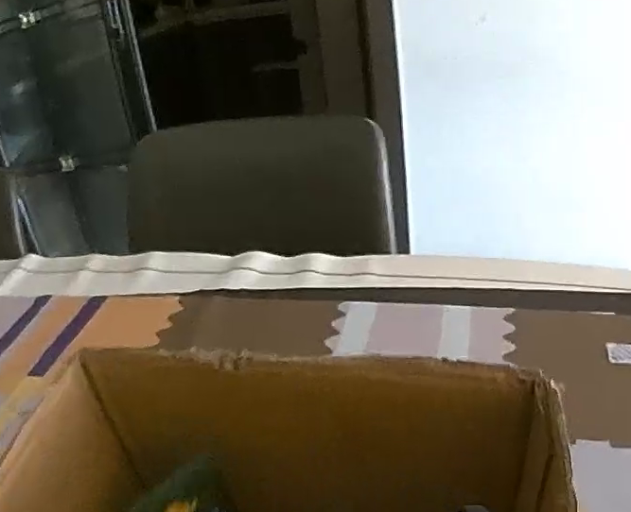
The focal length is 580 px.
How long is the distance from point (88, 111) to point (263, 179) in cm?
119.4

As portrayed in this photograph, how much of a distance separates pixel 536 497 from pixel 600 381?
238mm

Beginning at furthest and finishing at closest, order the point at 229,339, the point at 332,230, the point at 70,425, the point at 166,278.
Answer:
1. the point at 332,230
2. the point at 166,278
3. the point at 229,339
4. the point at 70,425

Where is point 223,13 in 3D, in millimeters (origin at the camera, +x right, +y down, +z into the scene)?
(-547, -1471, 3264)

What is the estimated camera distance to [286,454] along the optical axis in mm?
280

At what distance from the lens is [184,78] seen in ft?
11.47

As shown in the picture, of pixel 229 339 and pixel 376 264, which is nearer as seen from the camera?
pixel 229 339

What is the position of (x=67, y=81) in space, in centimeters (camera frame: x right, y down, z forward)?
(-76.1, -56.8, 165.0)

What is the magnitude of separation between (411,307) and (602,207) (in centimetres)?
95.1

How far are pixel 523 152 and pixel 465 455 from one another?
1.14 m

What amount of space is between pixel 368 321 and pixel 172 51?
331.5cm

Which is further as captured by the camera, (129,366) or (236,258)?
(236,258)

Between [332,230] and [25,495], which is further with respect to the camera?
[332,230]

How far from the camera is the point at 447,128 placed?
1.28m

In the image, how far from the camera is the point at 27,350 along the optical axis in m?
0.56

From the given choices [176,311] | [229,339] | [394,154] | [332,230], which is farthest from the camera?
[394,154]

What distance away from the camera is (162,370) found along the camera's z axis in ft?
0.88

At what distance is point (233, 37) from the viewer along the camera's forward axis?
3314 millimetres

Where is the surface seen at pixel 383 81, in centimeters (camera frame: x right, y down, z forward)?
(14.7, -39.6, 126.7)

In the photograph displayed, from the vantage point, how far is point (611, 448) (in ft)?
1.17

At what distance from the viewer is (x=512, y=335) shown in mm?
478

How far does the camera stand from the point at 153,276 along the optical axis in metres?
0.66

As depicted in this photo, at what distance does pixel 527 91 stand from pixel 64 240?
5.187ft
